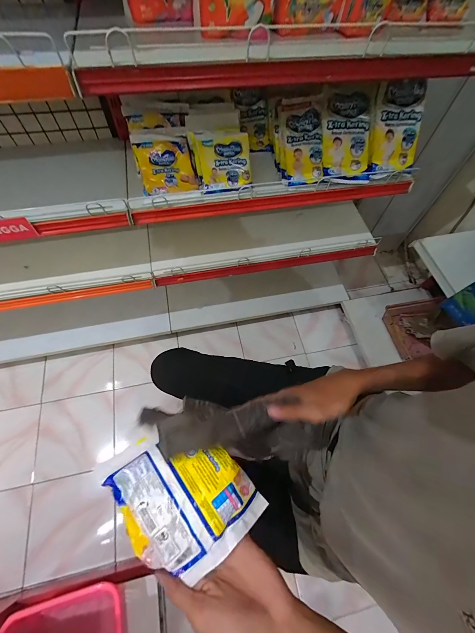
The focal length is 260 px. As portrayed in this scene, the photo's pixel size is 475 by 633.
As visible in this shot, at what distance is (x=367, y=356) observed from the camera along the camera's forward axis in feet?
3.930

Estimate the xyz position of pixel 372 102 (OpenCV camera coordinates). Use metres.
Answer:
(0.348, -0.553, 0.668)

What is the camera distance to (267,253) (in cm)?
90.4

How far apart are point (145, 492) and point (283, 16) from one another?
81.1 centimetres

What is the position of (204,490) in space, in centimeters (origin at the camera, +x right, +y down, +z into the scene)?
(-4.1, 21.6, 32.1)

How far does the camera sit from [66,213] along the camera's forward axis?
66.5 centimetres

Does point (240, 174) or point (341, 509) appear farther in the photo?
point (240, 174)

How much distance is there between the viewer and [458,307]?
0.718 meters

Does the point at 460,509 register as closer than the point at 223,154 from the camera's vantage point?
Yes

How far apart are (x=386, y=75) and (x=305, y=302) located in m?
0.836

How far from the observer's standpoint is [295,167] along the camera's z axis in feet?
2.384

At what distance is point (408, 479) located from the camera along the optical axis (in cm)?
28.4

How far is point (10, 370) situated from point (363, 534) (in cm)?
133.6

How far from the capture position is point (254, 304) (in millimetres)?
1242

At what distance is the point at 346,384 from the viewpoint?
40.0 centimetres

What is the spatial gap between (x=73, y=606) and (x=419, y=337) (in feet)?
4.889

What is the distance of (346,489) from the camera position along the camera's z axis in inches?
14.95

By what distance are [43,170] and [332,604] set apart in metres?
1.591

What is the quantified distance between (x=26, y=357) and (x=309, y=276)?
1315 mm

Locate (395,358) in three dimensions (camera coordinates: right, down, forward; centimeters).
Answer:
(71.9, 19.3, 118.1)

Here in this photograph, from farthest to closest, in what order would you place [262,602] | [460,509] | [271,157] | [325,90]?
[271,157] → [325,90] → [262,602] → [460,509]

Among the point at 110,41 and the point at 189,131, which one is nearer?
the point at 110,41

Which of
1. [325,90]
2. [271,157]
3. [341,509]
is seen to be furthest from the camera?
[271,157]
